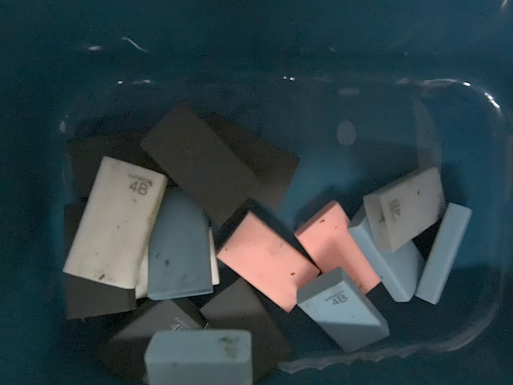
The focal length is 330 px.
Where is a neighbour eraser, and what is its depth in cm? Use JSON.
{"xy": [256, 253], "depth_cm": 15.3}
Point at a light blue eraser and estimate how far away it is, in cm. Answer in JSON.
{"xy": [458, 214], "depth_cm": 15.1}
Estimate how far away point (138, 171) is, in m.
0.130
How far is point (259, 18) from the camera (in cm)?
11.0
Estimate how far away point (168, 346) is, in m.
0.080
